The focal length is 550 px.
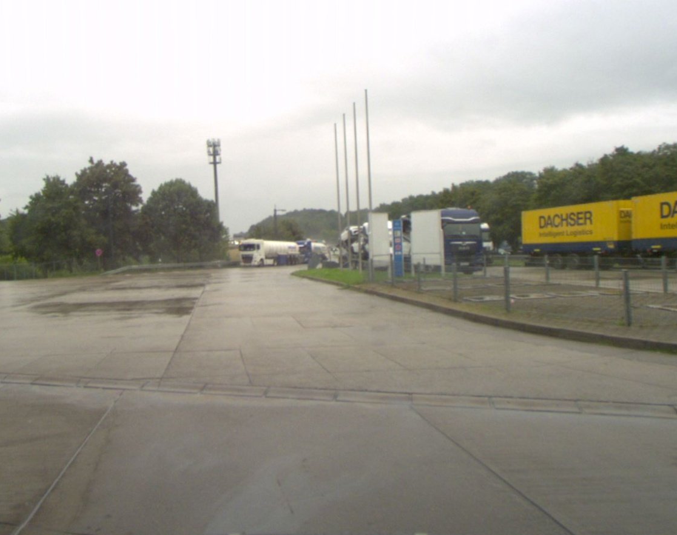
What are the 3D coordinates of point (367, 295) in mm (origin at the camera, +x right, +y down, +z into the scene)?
(764, 993, 20275)

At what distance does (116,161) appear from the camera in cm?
5769

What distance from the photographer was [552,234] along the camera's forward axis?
38.6 metres

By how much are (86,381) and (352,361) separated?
12.7ft

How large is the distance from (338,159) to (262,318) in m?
25.1

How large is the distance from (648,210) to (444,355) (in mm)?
27227

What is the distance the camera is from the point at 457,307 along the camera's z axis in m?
14.2

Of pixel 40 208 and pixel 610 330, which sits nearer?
pixel 610 330

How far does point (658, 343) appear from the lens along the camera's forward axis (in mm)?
9186

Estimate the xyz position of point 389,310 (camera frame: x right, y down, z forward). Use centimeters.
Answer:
(113, 116, 1534)

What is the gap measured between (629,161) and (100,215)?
178ft

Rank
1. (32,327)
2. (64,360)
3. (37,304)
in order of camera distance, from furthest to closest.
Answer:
1. (37,304)
2. (32,327)
3. (64,360)

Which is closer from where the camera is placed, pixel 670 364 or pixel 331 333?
pixel 670 364

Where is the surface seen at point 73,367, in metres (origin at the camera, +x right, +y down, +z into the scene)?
(-4.03, 1.51, 7.70)

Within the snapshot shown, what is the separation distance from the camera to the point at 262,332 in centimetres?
1134

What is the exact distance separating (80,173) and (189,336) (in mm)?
55713

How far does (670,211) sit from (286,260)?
50.2 metres

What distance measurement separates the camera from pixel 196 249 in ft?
226

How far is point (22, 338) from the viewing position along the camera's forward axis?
10298 mm

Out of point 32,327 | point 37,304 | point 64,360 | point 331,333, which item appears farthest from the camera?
point 37,304

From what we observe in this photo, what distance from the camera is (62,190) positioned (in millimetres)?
51249

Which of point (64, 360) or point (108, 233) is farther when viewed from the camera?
point (108, 233)

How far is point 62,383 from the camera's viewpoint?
6.75 meters
